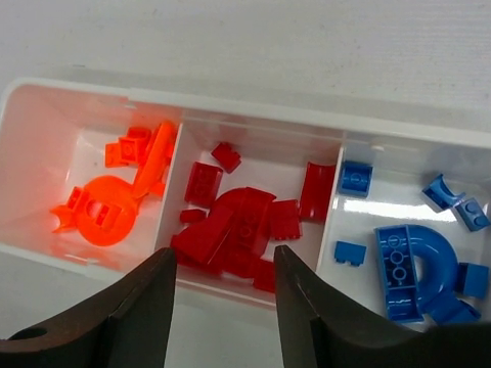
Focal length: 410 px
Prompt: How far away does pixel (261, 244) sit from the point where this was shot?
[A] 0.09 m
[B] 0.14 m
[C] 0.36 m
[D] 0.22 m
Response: D

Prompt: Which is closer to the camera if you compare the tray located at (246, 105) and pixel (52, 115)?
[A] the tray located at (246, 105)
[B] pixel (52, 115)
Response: A

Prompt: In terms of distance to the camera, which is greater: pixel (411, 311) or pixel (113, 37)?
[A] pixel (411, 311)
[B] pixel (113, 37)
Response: B

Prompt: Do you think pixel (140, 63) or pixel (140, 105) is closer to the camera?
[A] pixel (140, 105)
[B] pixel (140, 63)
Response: A

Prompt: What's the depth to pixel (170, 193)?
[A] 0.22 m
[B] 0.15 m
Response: A

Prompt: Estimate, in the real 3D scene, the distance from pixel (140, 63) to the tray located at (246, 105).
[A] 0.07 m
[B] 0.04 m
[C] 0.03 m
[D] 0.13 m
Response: D

